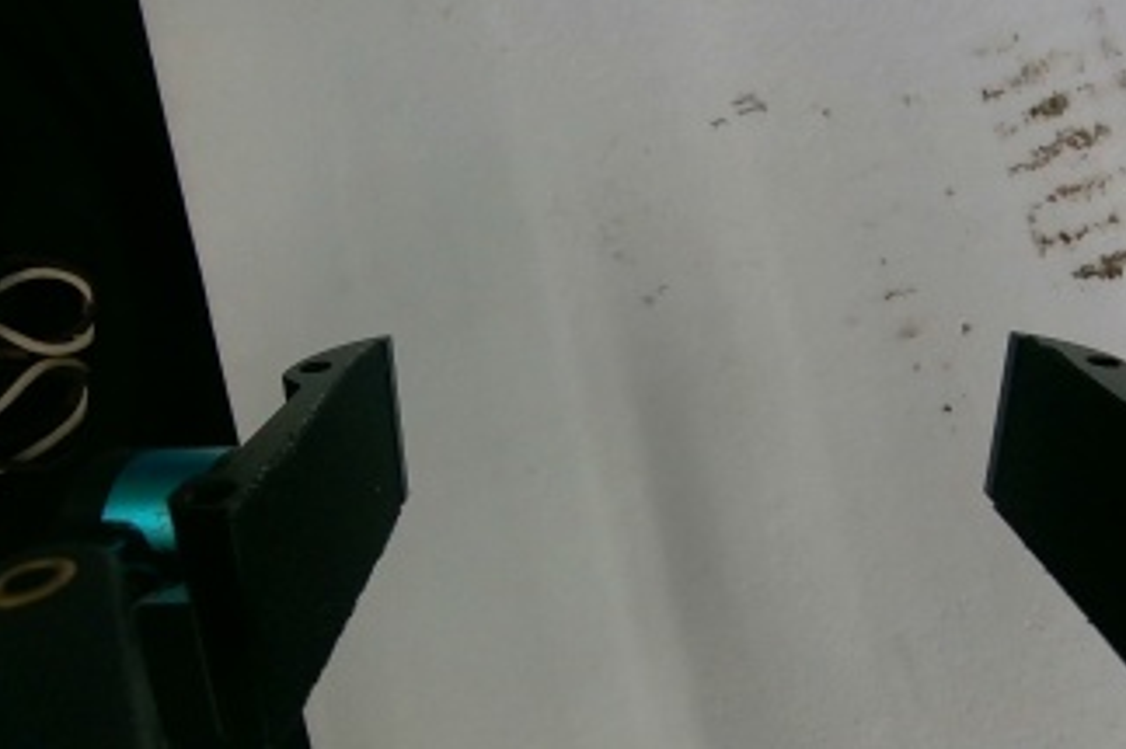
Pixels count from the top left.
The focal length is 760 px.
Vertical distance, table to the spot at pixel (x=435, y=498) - 0.0 centimetres
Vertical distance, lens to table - 20.6 centimetres
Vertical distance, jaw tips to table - 9.3 centimetres
